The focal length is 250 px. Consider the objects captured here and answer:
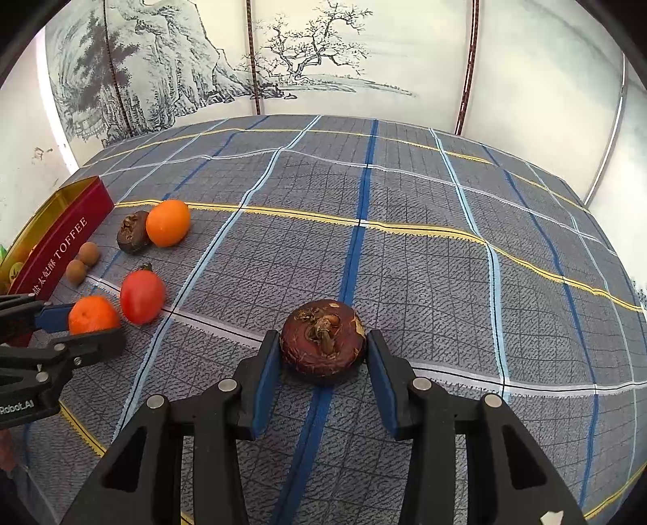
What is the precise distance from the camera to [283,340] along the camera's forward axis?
10.9cm

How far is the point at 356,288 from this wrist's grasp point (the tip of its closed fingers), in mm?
39

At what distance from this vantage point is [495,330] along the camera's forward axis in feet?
0.41

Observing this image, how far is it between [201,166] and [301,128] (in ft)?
0.56

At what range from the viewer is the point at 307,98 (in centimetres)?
47.8

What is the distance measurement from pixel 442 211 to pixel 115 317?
264 millimetres

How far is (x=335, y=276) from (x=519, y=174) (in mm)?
372

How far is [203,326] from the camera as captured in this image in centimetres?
13.3

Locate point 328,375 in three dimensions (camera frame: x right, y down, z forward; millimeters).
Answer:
(3, 43, 98)

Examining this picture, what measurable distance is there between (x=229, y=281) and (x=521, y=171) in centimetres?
45.8

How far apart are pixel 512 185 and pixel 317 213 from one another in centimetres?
28.2

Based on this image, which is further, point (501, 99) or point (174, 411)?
point (501, 99)

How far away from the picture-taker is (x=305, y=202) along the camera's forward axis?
0.674 ft

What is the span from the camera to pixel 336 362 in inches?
3.90

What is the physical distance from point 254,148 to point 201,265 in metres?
0.21

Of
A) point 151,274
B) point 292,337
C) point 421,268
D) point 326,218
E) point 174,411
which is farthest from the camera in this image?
point 326,218

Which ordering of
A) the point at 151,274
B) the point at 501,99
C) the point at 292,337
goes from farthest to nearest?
the point at 501,99
the point at 151,274
the point at 292,337

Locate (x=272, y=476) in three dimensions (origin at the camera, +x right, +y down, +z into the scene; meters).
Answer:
(-0.022, 0.091, 0.083)

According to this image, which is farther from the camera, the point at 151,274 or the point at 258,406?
the point at 151,274

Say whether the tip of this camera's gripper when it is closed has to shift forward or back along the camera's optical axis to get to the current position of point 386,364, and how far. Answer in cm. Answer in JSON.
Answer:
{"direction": "back", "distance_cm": 4.1}

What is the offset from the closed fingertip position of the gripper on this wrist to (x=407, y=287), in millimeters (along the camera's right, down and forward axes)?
(52, -28, 19)

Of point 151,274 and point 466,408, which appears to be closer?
point 466,408

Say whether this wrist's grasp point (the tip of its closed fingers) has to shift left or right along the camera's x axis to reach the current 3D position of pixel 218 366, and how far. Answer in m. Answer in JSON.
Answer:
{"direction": "left", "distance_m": 0.056}

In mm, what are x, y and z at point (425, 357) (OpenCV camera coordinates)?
(55, 45, 119)

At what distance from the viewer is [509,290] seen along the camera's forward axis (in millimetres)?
140

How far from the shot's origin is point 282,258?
16.6 centimetres

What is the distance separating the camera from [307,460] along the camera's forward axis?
0.09 meters
